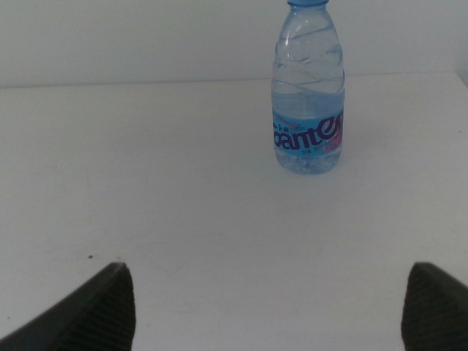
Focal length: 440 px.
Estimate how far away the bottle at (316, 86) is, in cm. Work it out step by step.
Actual size ≈ 5.9 cm
Endpoints: (272, 86), (343, 86)
Apparent size = 343 - 272 = 71 px
Distance = focal length · actual size / apparent size = 440 · 5.9 / 71 = 36.6 cm
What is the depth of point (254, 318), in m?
0.291
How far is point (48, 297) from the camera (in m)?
0.318
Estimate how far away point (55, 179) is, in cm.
44.3
